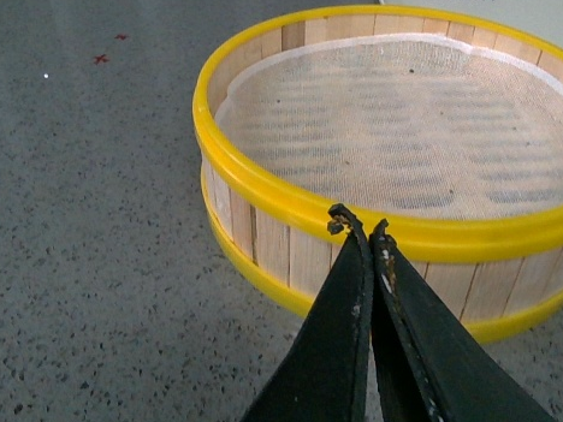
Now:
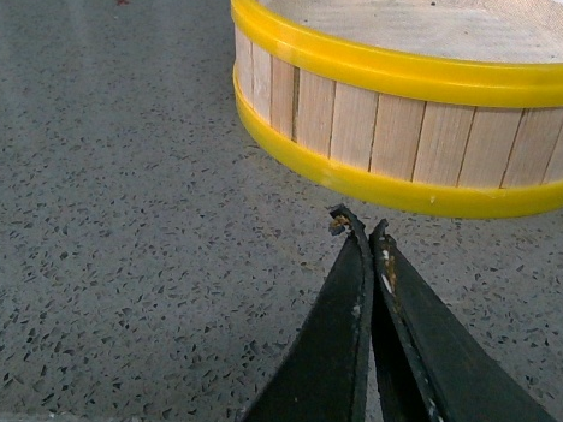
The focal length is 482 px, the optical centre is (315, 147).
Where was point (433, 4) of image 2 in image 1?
[412, 71]
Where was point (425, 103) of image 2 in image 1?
hidden
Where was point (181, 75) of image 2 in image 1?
[152, 159]
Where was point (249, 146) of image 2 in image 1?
[215, 255]
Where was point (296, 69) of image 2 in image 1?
[251, 205]
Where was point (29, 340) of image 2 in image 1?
out of view
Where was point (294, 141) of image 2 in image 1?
[255, 263]
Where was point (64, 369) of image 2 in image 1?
out of view
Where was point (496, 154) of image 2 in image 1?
[452, 298]
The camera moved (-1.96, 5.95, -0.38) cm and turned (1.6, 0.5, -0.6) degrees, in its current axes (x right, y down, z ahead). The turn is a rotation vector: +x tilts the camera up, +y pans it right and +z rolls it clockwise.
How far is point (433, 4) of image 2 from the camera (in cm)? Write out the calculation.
Same point in image 1: (412, 71)
Lens distortion: small
Corrected for the turn = (412, 71) rotated by (-1.6, -0.5, 0.6) degrees = (408, 86)
Parallax in y = 86 - 4 = 82 px
Pixels from centre = 86 - 147 = -61 px
Depth = (focal length · move down - pixels from centre · move ahead) / parallax = (482 · 5.95 - (-61) · (-0.38)) / 82 = (2867.9 - 23.18) / 82 = 2844.72 / 82 = 34.7 cm
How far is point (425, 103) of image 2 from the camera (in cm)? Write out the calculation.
Same point in image 1: hidden, so can't triangulate
Depth by eye ≈ 17.4 cm
